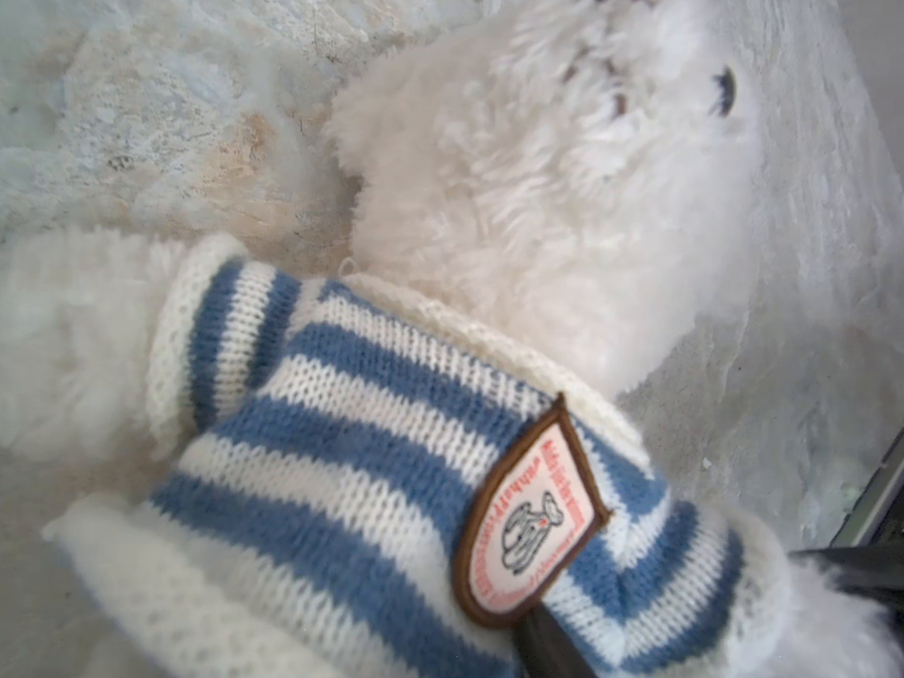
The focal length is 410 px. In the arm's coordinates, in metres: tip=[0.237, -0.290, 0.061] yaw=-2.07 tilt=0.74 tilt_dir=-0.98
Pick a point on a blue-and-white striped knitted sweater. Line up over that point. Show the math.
Blue-and-white striped knitted sweater: at (273, 614)
Where the gripper would land: (343, 548)
Gap right in the picture: about -0.032 m
Gap up in the picture: about 0.012 m, ignoring height (the point only appears below the landing spot because of the viewpoint)
Picture right, in the arm's axes = (cos(yaw), sin(yaw)) = (cos(-2.07), sin(-2.07)) = (-0.479, -0.878)
Picture up, in the arm's axes = (-sin(yaw), cos(yaw)) = (0.878, -0.479)
Move = gap right * picture right + gap up * picture up = -0.032 * (-0.479, -0.878) + 0.012 * (0.878, -0.479) = (0.026, 0.022) m
Goal = tip + move = (0.237, -0.290) + (0.026, 0.022) = (0.263, -0.268) m
Distance to move = sqrt(0.026^2 + 0.022^2) = 0.034 m
Lined up to begin with (within 0.02 m)? 0.034 >= 0.02, so no
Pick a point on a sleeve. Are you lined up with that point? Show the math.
Sleeve: at (229, 307)
Where the gripper would land: (343, 548)
Gap right in the picture: about -0.041 m
Gap up in the picture: about 0.064 m
Picture right, in the arm's axes = (cos(yaw), sin(yaw)) = (cos(-2.07), sin(-2.07)) = (-0.479, -0.878)
Picture up, in the arm's axes = (-sin(yaw), cos(yaw)) = (0.878, -0.479)
Move = gap right * picture right + gap up * picture up = -0.041 * (-0.479, -0.878) + 0.064 * (0.878, -0.479) = (0.076, 0.005) m
Goal = tip + move = (0.237, -0.290) + (0.076, 0.005) = (0.313, -0.285) m
Distance to move = sqrt(0.076^2 + 0.005^2) = 0.076 m
Lined up (within 0.02 m)? 0.076 >= 0.02, so no
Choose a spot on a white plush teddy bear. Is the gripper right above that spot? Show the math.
White plush teddy bear: at (549, 145)
Where the gripper would land: (343, 548)
Gap right in the picture: about 0.021 m
Gap up in the picture: about 0.095 m
Picture right, in the arm's axes = (cos(yaw), sin(yaw)) = (cos(-2.07), sin(-2.07)) = (-0.479, -0.878)
Picture up, in the arm's axes = (-sin(yaw), cos(yaw)) = (0.878, -0.479)
Move = gap right * picture right + gap up * picture up = 0.021 * (-0.479, -0.878) + 0.095 * (0.878, -0.479) = (0.073, -0.064) m
Goal = tip + move = (0.237, -0.290) + (0.073, -0.064) = (0.310, -0.354) m
Distance to move = sqrt(0.073^2 + (-0.064)^2) = 0.097 m
Lined up (within 0.02 m)? 0.097 >= 0.02, so no
